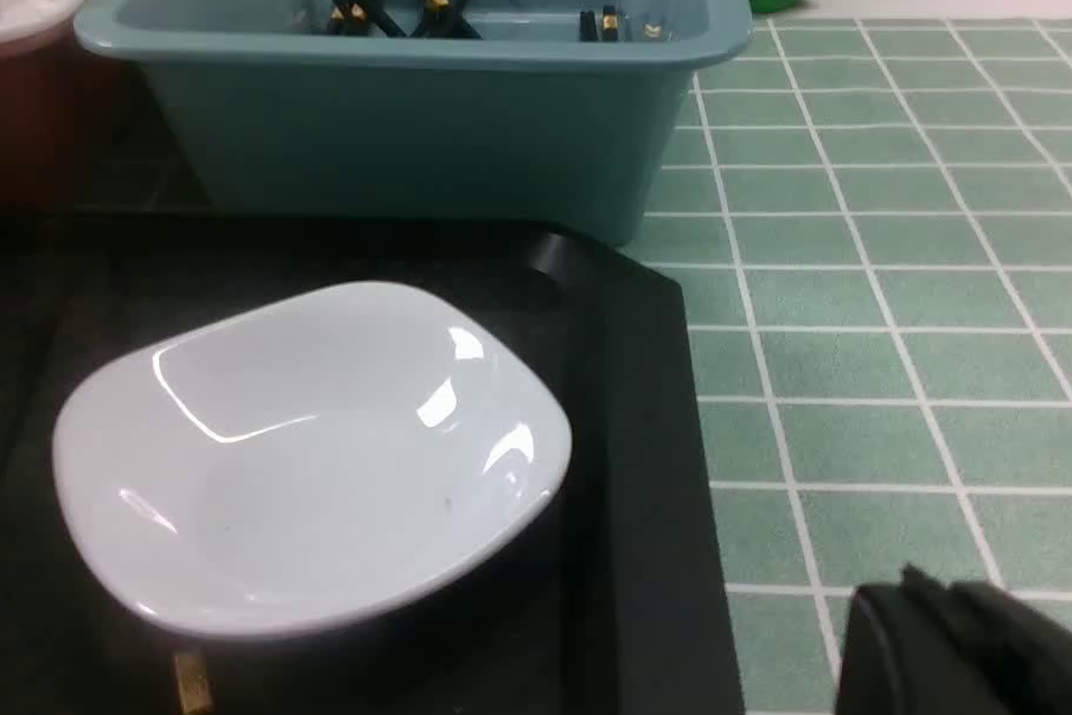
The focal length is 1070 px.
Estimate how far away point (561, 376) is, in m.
0.356
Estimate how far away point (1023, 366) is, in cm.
35.6
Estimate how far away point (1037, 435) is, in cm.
32.9
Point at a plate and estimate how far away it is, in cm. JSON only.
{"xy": [308, 459], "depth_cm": 31.8}
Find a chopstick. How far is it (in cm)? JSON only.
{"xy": [192, 696], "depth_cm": 25.6}
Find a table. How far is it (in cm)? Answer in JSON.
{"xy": [996, 410], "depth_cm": 33.9}
